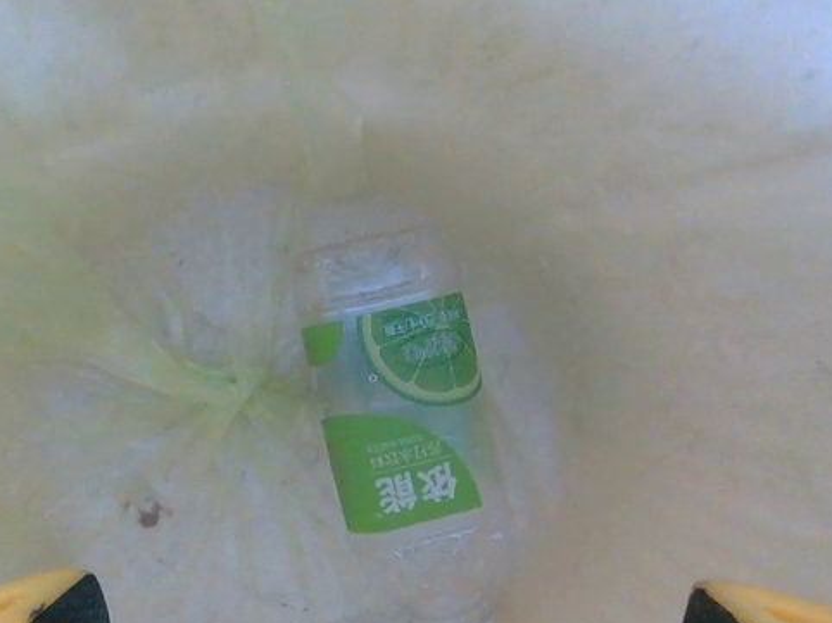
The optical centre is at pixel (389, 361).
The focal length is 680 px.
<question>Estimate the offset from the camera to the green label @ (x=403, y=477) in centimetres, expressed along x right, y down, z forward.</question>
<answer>0.5, 3.8, 22.1</answer>
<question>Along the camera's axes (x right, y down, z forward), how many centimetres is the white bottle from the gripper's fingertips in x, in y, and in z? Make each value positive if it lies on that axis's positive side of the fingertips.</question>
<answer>0.0, -3.7, 12.5</answer>
